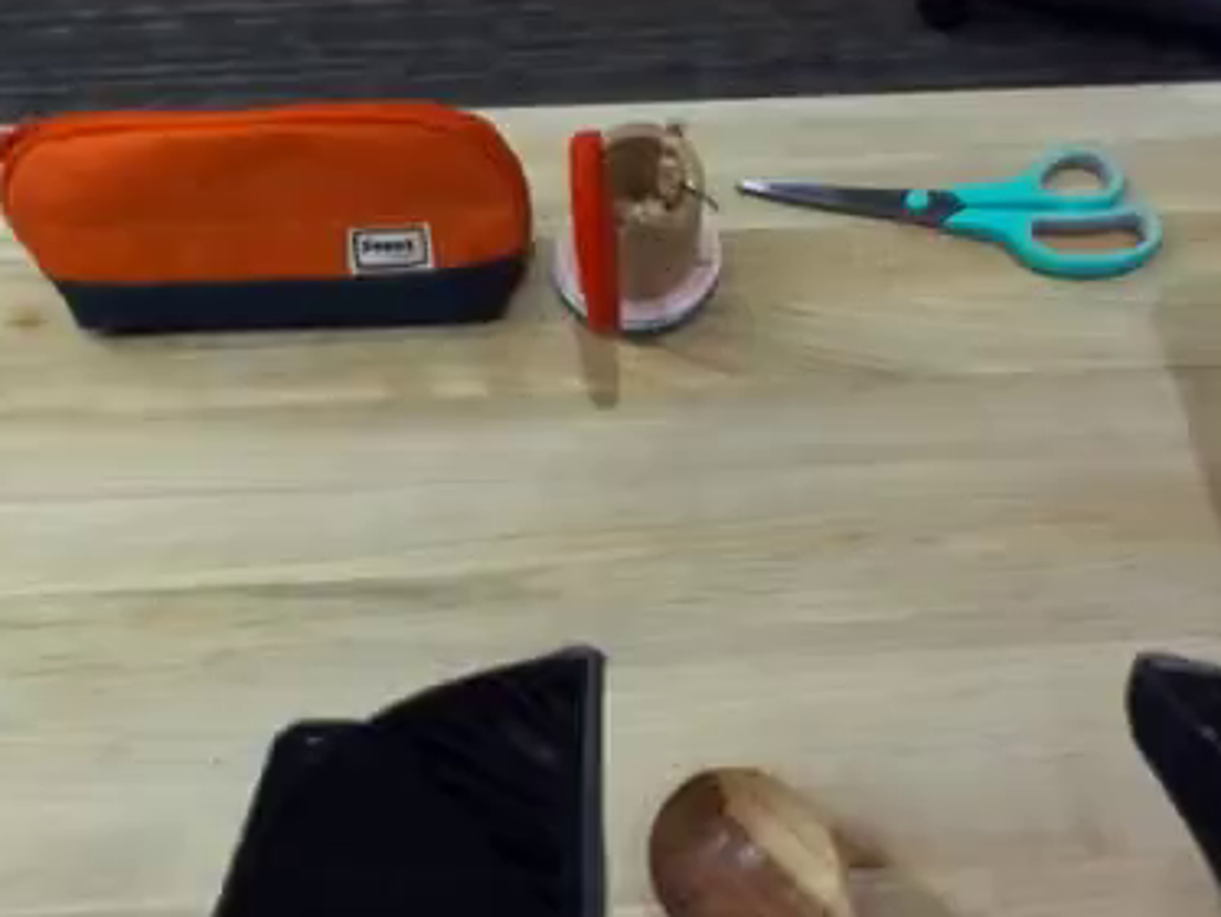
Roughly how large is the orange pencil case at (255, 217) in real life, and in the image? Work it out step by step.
Actual size ~ 23.1 cm
Edge pixels: (9, 226), (531, 209)
Apparent size = sqrt((531 - 9)**2 + (226 - 209)**2) = 522 px
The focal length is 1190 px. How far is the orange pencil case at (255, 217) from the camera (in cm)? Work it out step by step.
Depth = focal length * actual size / apparent size = 1190 * 23.1 / 522 = 52.7 cm
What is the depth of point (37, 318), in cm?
57.6
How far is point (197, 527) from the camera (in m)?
0.533
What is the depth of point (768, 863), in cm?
46.9
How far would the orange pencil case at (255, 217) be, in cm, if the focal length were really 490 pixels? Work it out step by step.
Depth = focal length * actual size / apparent size = 490 * 23.1 / 522 = 21.7 cm
